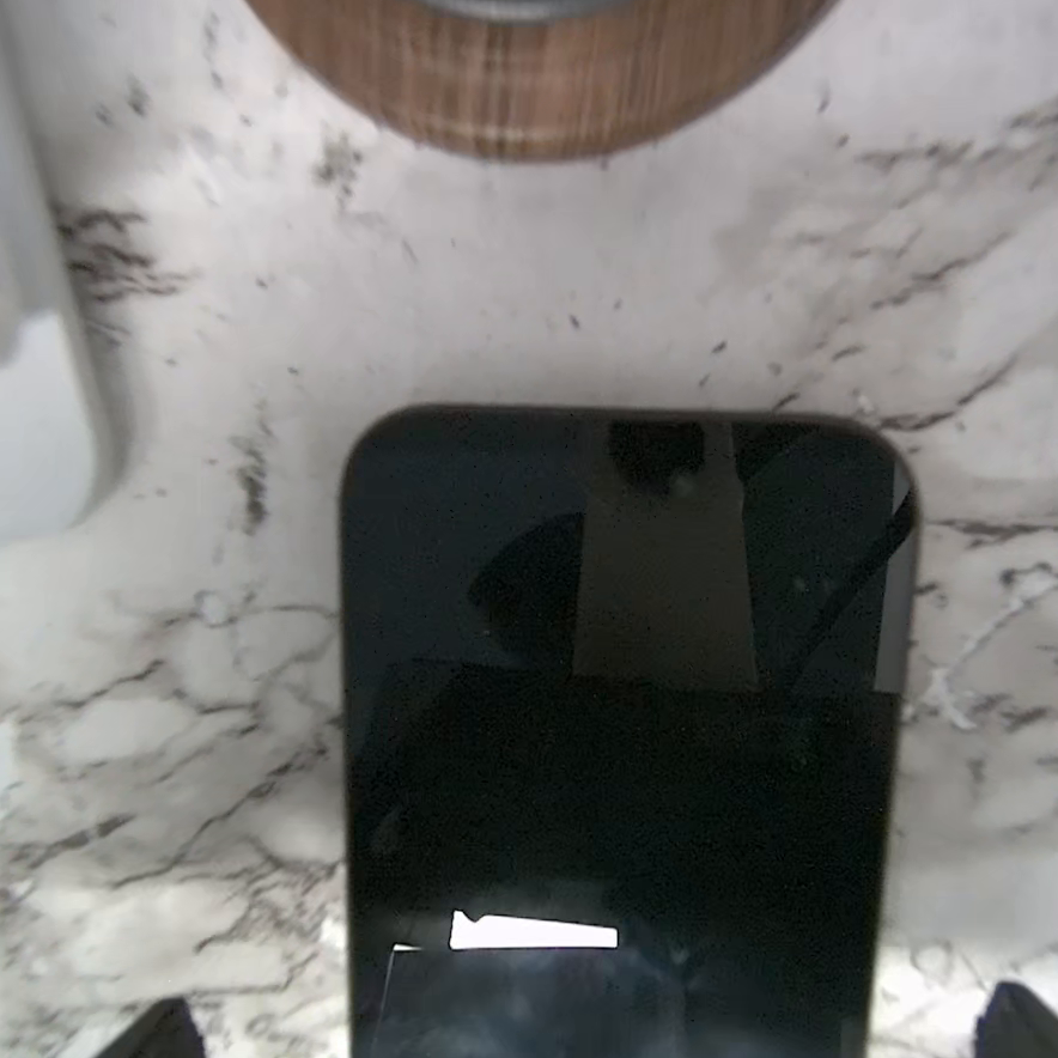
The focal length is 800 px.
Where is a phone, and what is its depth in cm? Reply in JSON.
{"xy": [630, 613], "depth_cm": 10.1}
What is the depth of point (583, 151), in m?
0.10
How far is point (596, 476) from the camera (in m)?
0.10
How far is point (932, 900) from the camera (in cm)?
11.1
